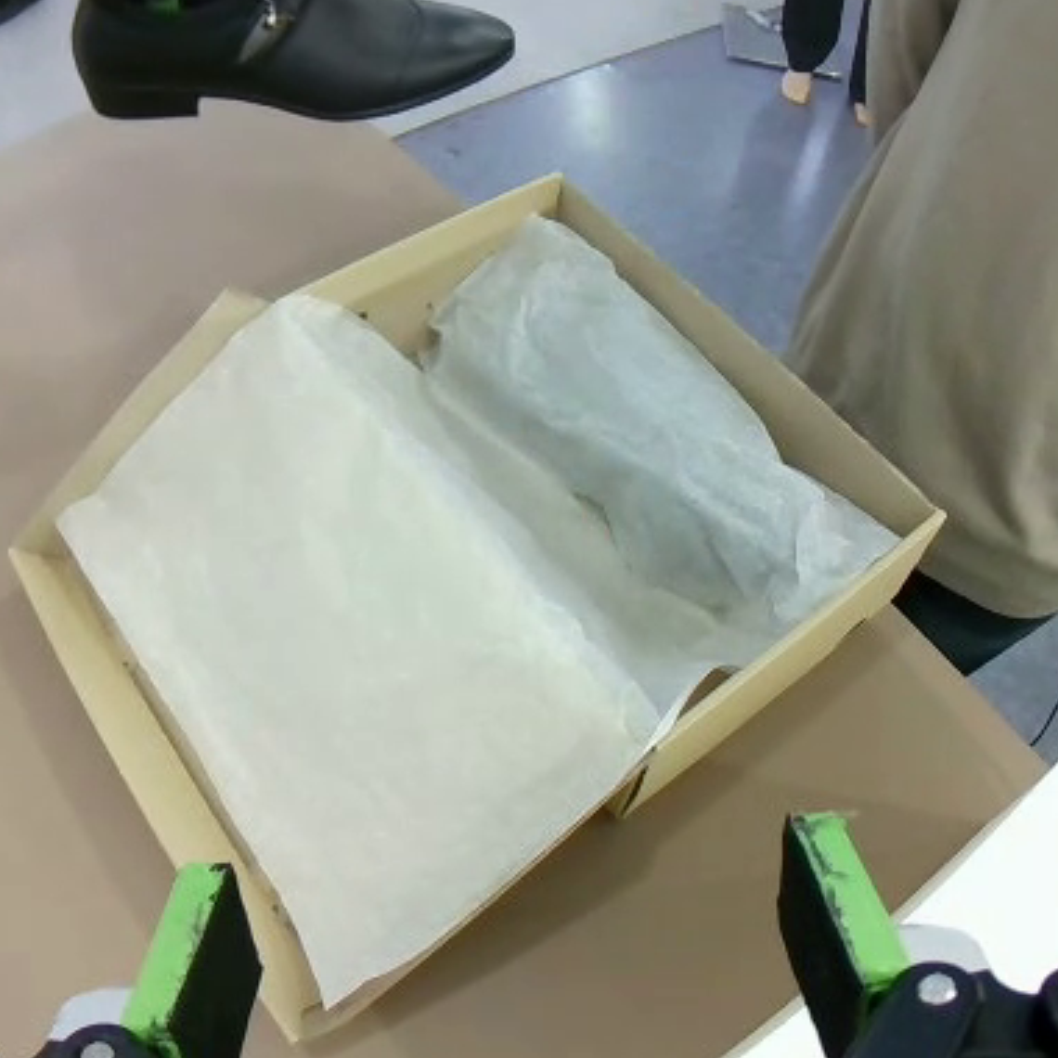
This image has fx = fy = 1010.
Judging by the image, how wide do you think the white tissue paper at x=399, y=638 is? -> 14.1 inches
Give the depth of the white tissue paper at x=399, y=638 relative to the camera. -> 18.7 inches
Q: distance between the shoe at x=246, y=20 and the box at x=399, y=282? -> 7.3 inches
